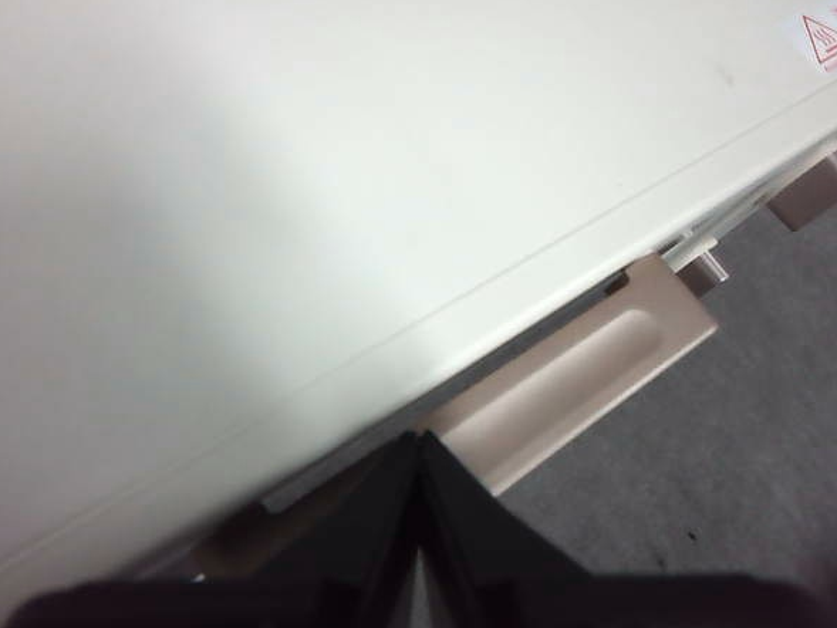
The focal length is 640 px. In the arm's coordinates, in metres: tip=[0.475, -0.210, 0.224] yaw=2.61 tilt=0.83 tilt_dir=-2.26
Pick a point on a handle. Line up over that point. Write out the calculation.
Handle: pixel (576, 378)
Going straight down, the gripper lands at: (419, 482)
Error right in the picture ≈ 0.040 m
Error up in the picture ≈ 0.028 m
Picture right, in the arm's axes = (cos(yaw), sin(yaw)) = (cos(2.61), sin(2.61)) = (-0.862, 0.507)
Picture up, in the arm's axes = (-sin(yaw), cos(yaw)) = (-0.507, -0.862)
Move = error right × picture right + error up × picture up = 0.040 × (-0.862, 0.507) + 0.028 × (-0.507, -0.862) = (-0.049, -0.004) m
Target = tip + move = (0.475, -0.210) + (-0.049, -0.004) = (0.426, -0.214) m
Length of the move = √((-0.049)² + (-0.004)²) = 0.049 m
Already lined up (within 0.02 m)? 0.049 ≥ 0.02, so no
